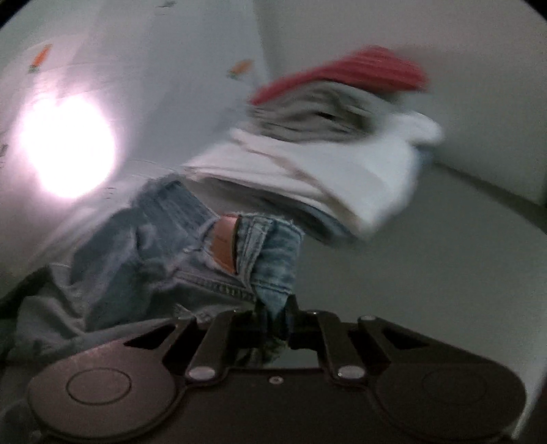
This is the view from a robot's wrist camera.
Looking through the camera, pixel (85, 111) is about 34.8 centimetres away.
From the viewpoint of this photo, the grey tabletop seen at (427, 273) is 23.3 centimetres away.
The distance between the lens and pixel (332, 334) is 7.7 centimetres.
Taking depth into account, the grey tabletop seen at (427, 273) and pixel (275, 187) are 19.6 centimetres apart.
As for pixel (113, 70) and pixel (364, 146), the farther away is pixel (113, 70).
